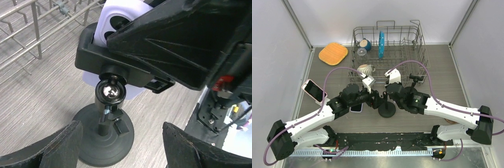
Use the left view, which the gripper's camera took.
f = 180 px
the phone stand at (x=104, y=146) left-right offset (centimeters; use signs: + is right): -3.3
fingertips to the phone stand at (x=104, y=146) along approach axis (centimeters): 5.5
